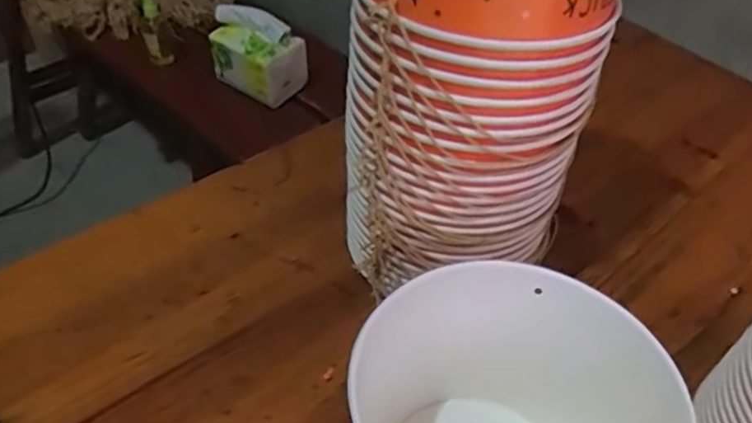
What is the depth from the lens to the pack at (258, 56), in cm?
101.0
